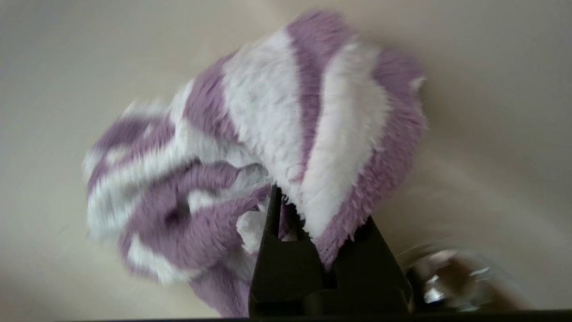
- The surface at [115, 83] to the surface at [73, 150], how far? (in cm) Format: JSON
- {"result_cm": 5.6}
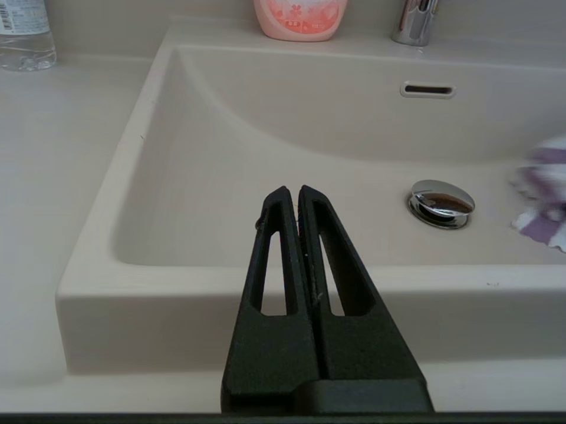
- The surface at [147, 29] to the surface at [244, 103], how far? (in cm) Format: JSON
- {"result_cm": 18.2}
